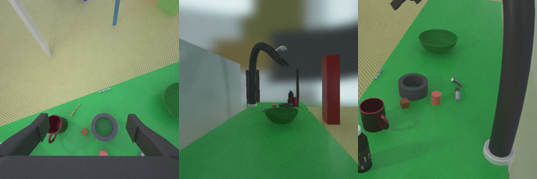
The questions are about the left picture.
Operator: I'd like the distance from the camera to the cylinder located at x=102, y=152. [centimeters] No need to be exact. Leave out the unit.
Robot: 36
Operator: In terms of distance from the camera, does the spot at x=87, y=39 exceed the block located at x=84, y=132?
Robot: yes
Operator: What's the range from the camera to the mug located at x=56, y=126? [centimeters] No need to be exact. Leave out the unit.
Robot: 44
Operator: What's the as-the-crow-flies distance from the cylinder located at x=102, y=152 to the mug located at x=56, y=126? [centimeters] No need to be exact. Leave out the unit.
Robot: 24
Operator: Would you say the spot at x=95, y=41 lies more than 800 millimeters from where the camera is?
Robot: yes
